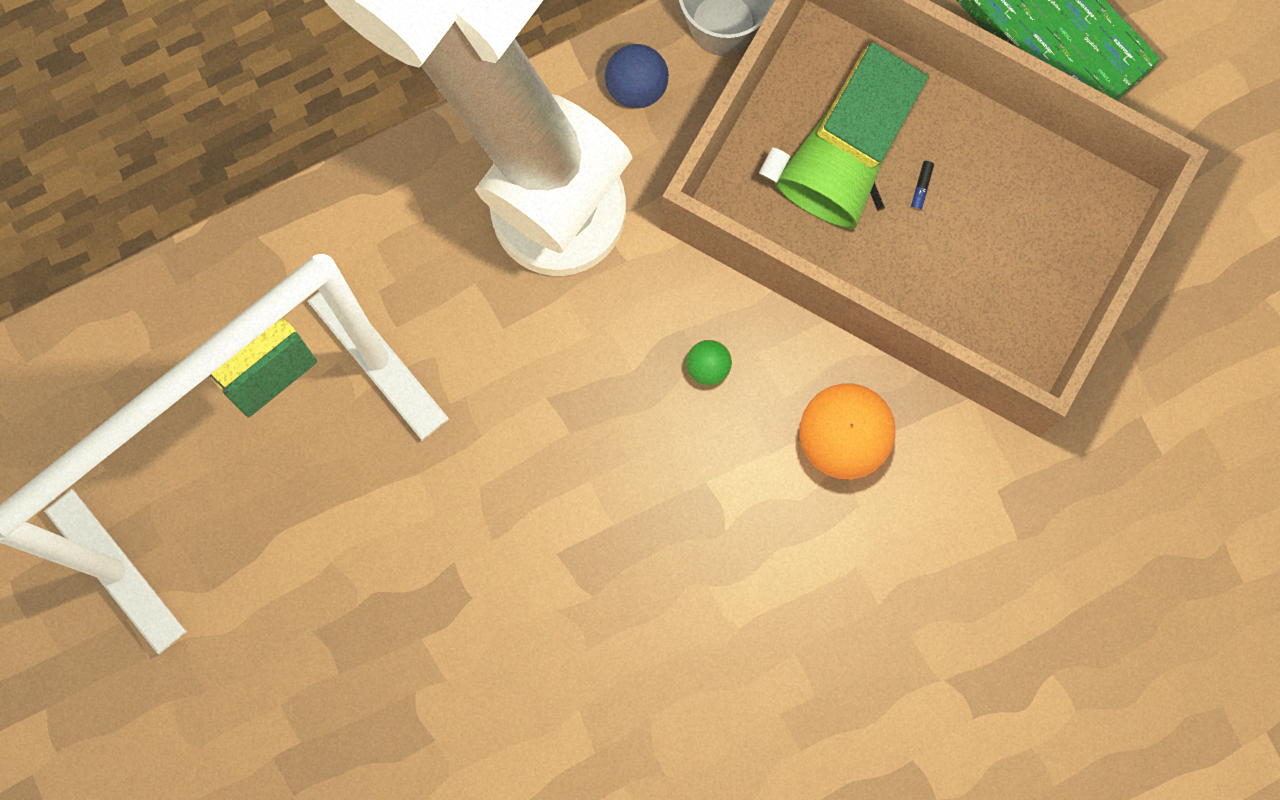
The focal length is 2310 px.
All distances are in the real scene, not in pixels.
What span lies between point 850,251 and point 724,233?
15.7 centimetres

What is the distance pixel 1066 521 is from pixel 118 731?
838mm

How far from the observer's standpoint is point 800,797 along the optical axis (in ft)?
6.457

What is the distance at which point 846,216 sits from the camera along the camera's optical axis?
6.644ft

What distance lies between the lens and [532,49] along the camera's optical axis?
304.6cm

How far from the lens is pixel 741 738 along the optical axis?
1976mm

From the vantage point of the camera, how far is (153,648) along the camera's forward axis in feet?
6.483

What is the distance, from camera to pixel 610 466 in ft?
6.603

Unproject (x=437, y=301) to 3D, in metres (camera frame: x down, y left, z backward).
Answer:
(-0.087, 0.179, -2.035)

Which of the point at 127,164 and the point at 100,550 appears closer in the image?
the point at 100,550

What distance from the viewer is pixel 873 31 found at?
2.062 m

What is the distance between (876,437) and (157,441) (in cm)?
62.5

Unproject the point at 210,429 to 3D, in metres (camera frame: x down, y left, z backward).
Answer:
(0.026, 0.376, -2.016)

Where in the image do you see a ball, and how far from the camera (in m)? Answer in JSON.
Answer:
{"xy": [709, 362], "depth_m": 1.987}

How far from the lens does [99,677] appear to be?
1.982 metres

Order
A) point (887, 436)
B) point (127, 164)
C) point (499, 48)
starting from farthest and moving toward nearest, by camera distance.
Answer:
point (127, 164) → point (887, 436) → point (499, 48)

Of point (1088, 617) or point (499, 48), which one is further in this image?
point (1088, 617)

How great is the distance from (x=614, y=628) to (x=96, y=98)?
4.547 feet
